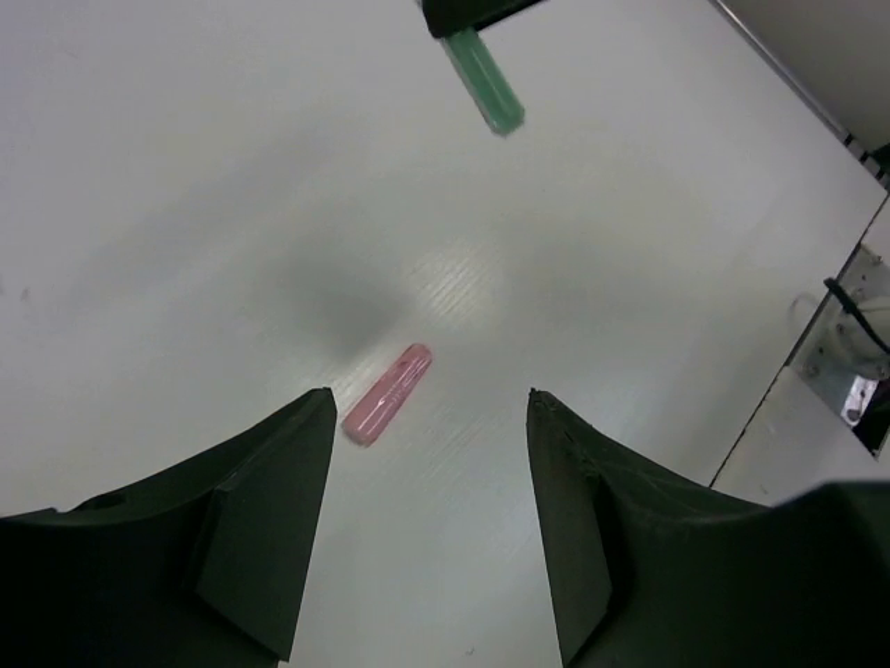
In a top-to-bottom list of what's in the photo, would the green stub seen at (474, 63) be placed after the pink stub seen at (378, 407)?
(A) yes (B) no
(B)

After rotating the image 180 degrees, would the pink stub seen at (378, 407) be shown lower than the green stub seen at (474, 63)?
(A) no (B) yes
(A)

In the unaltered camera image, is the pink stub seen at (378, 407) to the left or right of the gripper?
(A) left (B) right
(A)

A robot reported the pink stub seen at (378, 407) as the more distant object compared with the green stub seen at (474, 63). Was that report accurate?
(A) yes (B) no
(A)

